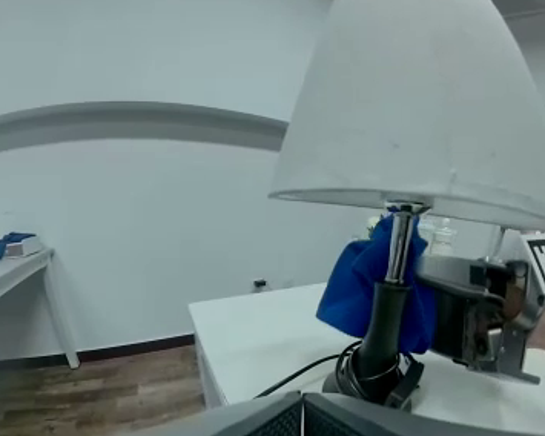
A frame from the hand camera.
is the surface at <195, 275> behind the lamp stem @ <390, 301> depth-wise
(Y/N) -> Y
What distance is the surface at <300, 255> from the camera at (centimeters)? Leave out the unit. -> 175.5
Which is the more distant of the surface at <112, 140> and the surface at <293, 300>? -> surface at <112, 140>
